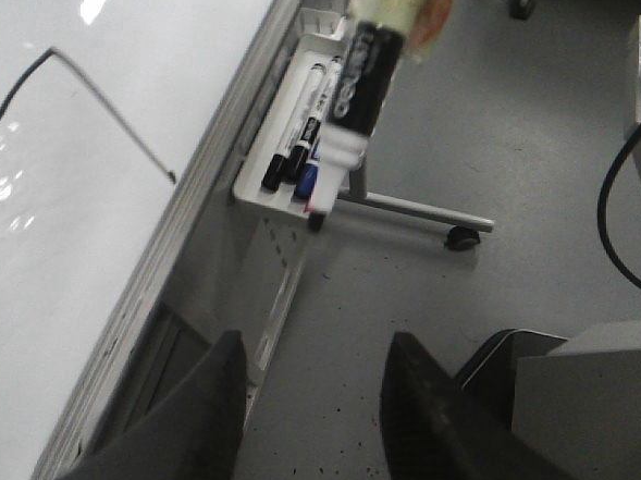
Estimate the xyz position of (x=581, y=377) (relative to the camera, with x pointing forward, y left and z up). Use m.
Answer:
(0.673, -0.319, -0.167)

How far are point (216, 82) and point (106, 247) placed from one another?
0.121 metres

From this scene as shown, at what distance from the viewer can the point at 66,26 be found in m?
0.265

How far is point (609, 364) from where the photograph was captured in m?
0.629

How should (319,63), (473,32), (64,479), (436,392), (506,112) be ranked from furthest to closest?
(473,32) > (506,112) > (319,63) > (436,392) > (64,479)

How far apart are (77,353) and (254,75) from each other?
0.192 metres

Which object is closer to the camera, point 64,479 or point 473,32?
point 64,479

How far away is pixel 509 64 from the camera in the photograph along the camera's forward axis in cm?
137.5

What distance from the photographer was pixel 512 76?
1.359m

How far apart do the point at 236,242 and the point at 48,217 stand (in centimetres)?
25.7

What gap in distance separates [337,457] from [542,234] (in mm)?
633

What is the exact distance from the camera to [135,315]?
278mm

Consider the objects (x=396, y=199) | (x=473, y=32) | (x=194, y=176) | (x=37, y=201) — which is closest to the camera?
(x=37, y=201)

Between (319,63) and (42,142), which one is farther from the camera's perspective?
(319,63)

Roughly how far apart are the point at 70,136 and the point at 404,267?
956mm

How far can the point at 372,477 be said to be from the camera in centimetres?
99.7

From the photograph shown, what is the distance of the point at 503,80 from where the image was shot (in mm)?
1357

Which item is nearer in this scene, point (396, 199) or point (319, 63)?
point (319, 63)

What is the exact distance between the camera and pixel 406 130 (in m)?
1.311

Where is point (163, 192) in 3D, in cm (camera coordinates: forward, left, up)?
(29.7, 8.7, 2.7)

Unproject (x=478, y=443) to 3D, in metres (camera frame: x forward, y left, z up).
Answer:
(0.075, -0.021, -0.028)

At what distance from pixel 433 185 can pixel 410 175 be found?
58mm

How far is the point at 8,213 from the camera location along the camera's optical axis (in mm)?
245
